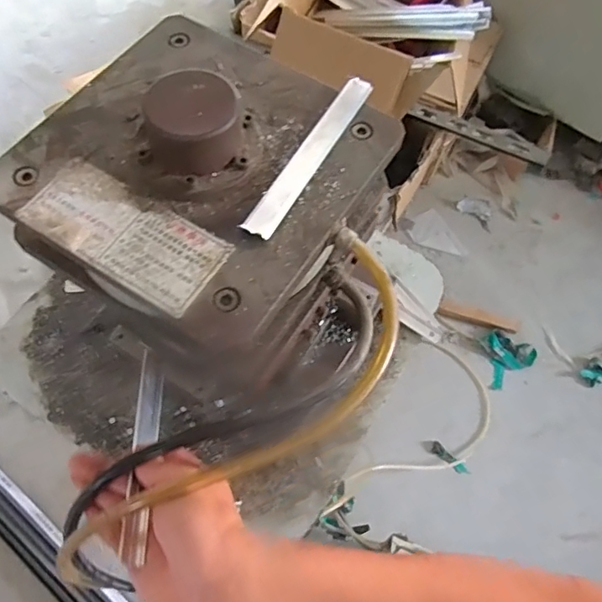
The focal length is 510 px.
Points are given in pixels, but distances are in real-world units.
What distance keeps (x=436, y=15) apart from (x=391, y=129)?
3.153 ft

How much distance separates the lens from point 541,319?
1.665 m

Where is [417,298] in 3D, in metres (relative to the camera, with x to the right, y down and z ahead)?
(0.142, -0.003, 0.634)

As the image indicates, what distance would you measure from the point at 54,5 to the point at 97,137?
2.478 m

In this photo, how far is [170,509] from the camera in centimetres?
29.8

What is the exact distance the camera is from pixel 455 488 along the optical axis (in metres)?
1.370

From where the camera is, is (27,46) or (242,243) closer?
(242,243)

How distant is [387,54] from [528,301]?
3.259 ft

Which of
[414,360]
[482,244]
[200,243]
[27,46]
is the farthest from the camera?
[27,46]

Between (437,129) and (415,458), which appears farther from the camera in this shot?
(437,129)

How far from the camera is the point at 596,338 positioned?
1.637 m

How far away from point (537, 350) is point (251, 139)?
149.6cm

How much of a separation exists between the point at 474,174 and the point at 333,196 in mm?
1707

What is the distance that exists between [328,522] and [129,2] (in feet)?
6.490

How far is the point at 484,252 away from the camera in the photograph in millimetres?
1805

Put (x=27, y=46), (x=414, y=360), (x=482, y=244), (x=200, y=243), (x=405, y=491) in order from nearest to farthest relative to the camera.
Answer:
(x=200, y=243) < (x=405, y=491) < (x=414, y=360) < (x=482, y=244) < (x=27, y=46)

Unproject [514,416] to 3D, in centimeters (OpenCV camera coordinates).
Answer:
(62.2, 33.7, 150.6)

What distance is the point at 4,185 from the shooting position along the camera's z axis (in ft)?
1.137

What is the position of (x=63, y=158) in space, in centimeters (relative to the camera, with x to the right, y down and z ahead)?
(-16.7, -10.0, 36.0)

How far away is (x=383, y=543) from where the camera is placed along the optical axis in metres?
1.231

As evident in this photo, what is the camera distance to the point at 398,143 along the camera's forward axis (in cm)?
38.9

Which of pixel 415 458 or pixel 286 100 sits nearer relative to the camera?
pixel 286 100

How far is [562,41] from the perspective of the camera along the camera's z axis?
1850 millimetres
